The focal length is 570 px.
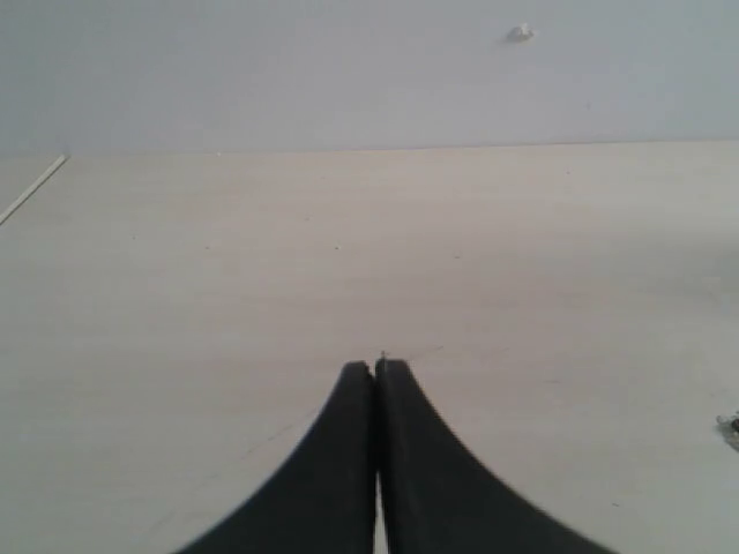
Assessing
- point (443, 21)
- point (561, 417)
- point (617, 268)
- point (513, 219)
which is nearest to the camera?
point (561, 417)

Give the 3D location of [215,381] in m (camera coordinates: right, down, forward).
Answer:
(-0.101, 0.087, 0.381)

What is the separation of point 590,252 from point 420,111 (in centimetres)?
26.7

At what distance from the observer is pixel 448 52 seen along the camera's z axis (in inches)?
24.22

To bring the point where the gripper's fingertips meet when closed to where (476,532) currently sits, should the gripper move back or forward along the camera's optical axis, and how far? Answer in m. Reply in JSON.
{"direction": "back", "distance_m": 0.059}

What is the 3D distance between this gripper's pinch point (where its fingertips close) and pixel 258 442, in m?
0.242

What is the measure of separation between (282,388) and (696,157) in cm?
53.0

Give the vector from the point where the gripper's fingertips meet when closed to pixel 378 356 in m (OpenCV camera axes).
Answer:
(0.006, 0.041, 0.275)

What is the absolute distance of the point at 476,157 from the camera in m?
0.657

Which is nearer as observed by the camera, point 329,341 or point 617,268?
point 329,341

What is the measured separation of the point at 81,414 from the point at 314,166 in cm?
37.3

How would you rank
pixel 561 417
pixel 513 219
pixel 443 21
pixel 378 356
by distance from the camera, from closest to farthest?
pixel 561 417 → pixel 378 356 → pixel 513 219 → pixel 443 21

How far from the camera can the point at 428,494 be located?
0.070 metres

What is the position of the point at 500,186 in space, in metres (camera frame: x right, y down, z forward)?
(0.139, -0.068, 0.596)

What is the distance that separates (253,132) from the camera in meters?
0.677

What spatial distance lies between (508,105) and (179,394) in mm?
475

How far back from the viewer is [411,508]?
67 millimetres

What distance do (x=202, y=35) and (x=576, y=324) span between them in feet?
1.557

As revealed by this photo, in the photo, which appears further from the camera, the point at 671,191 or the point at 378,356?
the point at 671,191

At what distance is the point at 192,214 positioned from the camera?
1.873 feet

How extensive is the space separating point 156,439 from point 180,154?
43.1cm

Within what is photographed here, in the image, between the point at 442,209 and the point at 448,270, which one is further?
the point at 442,209

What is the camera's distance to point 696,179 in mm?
592

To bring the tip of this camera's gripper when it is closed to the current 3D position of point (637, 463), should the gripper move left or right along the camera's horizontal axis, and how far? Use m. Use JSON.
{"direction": "right", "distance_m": 0.148}

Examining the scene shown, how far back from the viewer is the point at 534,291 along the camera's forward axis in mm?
447

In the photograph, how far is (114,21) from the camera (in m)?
0.602

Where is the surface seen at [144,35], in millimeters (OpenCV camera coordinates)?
(-237, -230, 610)
